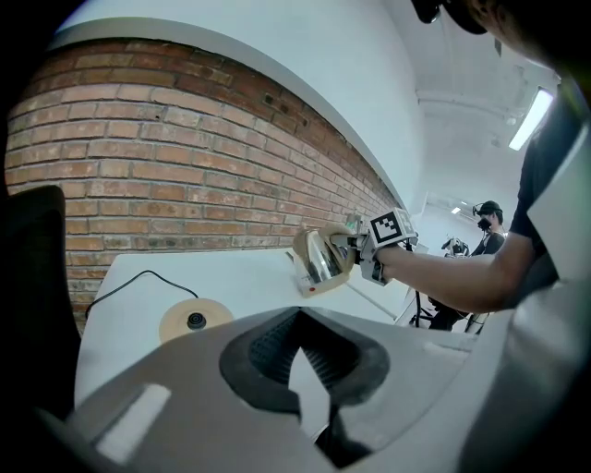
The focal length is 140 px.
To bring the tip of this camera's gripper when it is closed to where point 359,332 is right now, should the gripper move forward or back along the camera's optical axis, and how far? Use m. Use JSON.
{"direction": "back", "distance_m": 0.049}

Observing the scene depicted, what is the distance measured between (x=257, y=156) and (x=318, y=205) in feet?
1.47

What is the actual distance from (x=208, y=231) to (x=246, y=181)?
9.48 inches

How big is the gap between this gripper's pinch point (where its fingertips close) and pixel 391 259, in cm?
24.4

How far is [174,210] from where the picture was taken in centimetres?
37.3

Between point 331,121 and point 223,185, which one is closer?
point 223,185

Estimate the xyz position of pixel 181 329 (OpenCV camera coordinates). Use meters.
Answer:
(-0.224, 0.178, 0.190)

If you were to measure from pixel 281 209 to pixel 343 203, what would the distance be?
1.779 feet

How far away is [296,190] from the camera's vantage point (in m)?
0.67

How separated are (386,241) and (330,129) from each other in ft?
2.32

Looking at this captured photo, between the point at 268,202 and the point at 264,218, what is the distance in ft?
0.24

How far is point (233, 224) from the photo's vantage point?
0.53 metres

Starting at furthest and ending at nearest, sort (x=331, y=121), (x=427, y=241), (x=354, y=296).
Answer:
1. (x=427, y=241)
2. (x=331, y=121)
3. (x=354, y=296)

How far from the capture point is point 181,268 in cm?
36.0

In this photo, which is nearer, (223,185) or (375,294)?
(223,185)

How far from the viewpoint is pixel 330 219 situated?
0.95m

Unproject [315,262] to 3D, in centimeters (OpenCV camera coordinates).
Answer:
(4.8, 7.6, 39.6)

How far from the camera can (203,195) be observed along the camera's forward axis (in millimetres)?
420

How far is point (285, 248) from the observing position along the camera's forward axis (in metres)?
0.78

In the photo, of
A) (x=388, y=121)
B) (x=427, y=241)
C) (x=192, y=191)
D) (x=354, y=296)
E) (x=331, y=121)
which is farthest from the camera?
(x=427, y=241)

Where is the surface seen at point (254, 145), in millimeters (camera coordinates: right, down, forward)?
(-168, -346, 461)

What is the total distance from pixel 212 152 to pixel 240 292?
0.46 metres

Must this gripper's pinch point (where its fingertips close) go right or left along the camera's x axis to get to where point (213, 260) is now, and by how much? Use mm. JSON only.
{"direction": "left", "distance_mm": 320}

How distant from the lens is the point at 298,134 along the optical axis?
551mm

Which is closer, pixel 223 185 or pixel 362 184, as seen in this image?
pixel 223 185

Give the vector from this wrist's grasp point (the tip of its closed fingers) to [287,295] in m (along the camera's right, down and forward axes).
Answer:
(-0.043, 0.133, 0.311)

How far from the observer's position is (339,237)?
0.36 meters
